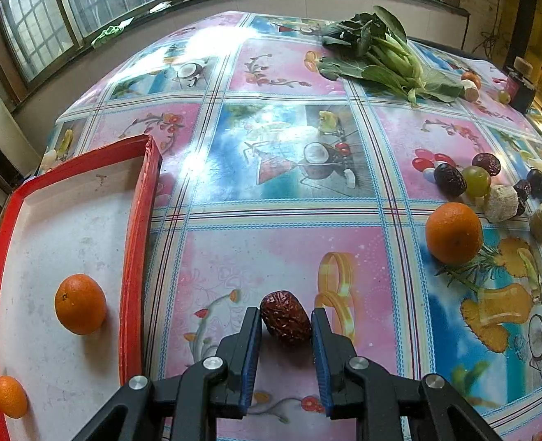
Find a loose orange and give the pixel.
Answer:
(453,233)

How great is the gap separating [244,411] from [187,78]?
0.288m

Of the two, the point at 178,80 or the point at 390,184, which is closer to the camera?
the point at 390,184

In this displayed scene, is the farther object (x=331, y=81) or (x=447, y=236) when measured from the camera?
(x=331, y=81)

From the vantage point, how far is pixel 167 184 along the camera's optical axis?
182 mm

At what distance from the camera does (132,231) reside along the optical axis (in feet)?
0.398

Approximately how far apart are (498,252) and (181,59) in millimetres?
360

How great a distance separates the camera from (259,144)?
0.192 meters

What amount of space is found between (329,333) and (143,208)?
11.8 centimetres

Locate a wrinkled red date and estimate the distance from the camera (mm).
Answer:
(287, 319), 102 mm

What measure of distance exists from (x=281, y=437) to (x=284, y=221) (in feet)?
0.386

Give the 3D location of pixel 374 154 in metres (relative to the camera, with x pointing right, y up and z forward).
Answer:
(0.075, 0.050, 0.172)

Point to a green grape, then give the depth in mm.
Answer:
(477, 180), 130 mm

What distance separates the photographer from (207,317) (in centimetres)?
12.3

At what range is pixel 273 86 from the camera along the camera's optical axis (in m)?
0.236

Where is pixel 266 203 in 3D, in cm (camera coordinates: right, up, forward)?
(-0.3, 1.1, 15.8)

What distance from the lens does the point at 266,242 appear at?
0.143 meters

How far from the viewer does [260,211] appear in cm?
15.6

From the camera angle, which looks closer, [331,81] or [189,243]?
[189,243]

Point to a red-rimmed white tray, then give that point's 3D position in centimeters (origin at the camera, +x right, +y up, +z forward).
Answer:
(137,260), at (-7.1, -1.9, 12.1)

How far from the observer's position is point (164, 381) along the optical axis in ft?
0.217
